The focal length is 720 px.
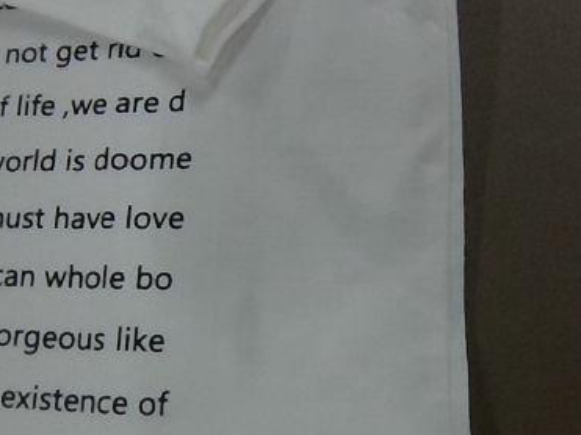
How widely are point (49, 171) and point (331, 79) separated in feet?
0.38

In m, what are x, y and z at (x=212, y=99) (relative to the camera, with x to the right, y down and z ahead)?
(-0.029, -0.044, 0.279)

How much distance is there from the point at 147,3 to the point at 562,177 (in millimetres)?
167

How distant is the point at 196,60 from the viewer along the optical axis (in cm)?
27.3

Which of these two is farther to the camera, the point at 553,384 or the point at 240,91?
the point at 240,91

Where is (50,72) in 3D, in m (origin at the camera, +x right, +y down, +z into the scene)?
(-0.093, -0.056, 0.302)

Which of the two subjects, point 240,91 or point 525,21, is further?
point 240,91

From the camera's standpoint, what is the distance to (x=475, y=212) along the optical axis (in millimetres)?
242

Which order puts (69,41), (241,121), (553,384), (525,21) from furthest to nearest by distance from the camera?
(69,41) > (241,121) > (525,21) > (553,384)

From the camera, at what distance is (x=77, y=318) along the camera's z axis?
0.28 metres

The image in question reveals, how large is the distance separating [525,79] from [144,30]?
14.2 cm

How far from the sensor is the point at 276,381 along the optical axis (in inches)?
9.76

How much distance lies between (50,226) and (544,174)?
18.3 centimetres

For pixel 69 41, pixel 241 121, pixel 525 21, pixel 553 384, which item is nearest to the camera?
pixel 553 384

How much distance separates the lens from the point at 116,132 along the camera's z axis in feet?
0.94

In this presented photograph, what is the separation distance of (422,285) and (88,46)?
0.535 ft

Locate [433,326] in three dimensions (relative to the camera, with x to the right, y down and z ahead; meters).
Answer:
(0.047, 0.036, 0.236)

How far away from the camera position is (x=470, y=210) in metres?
0.24

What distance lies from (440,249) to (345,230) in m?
0.03

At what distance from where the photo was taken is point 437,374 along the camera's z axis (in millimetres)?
231

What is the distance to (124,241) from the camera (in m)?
0.28

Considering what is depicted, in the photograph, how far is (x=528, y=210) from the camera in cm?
23.6
